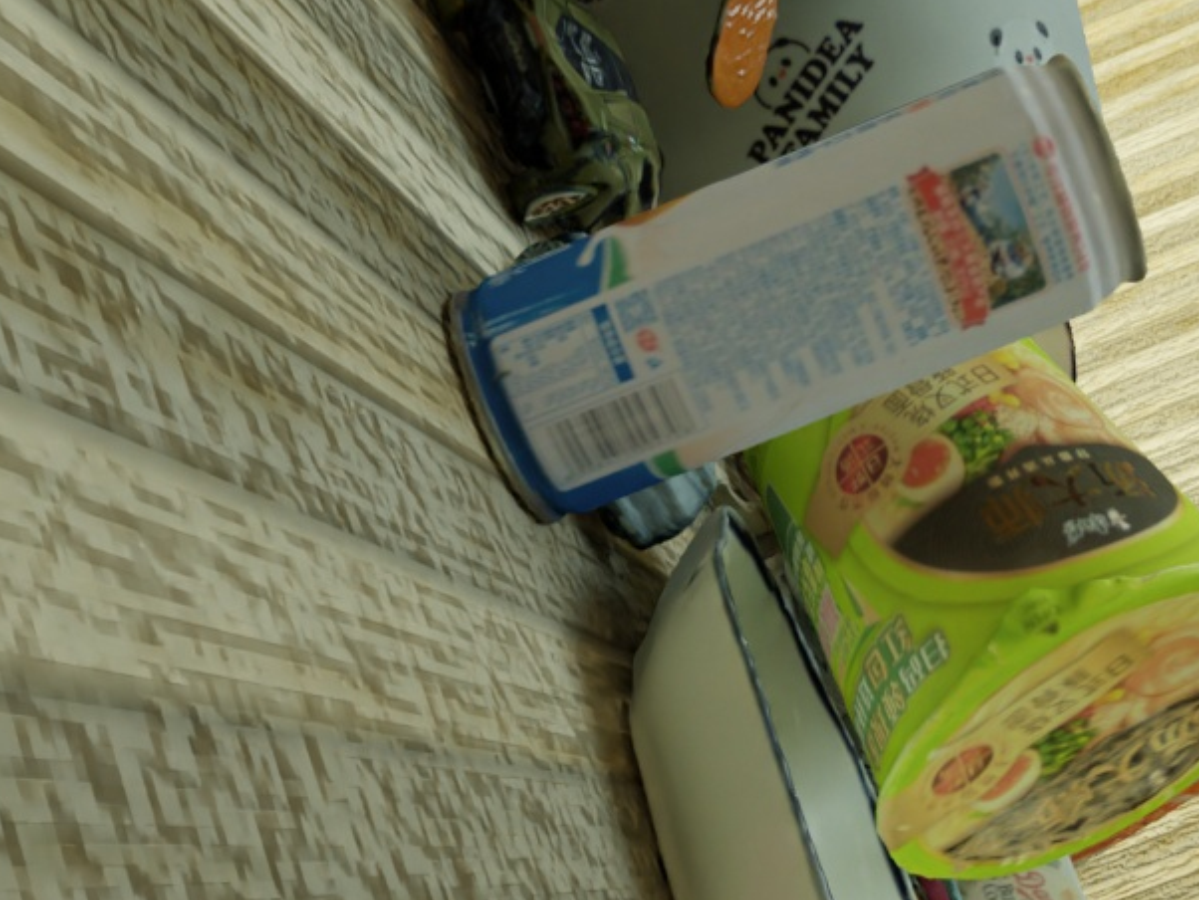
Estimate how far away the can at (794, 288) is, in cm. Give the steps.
Endpoints: (478, 416), (1119, 161)
True size ≈ 14.2 cm
Size in pixels = √((1119 - 478)² + (416 - 161)²) = 690 px
Focal length ≈ 1830 px
Distance from the camera = focal length × true size / size in pixels = 1830 × 14.2 / 690 = 37.7 cm
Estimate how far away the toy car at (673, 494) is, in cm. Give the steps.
Endpoints: (515, 260), (692, 525)
True size ≈ 7.7 cm
Size in pixels = √((692 - 515)² + (525 - 260)²) = 319 px
Distance from the camera = focal length × true size / size in pixels = 1830 × 7.7 / 319 = 44.2 cm
